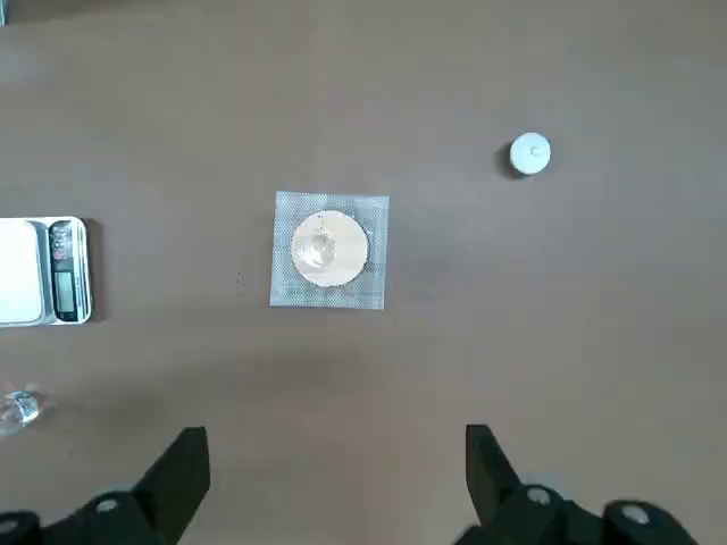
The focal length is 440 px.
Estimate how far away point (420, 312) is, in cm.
60.6
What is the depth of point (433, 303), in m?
0.60
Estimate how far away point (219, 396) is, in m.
0.62
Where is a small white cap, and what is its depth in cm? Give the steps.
Position in the image: (528, 150)
Edges: (530, 133), (530, 174)
Size in pixels = 174 − 133 = 41 px
Real size ≈ 5.2 cm
Depth = focal length × real size ÷ size in pixels = 440 × 5.2 ÷ 41 = 55.8 cm
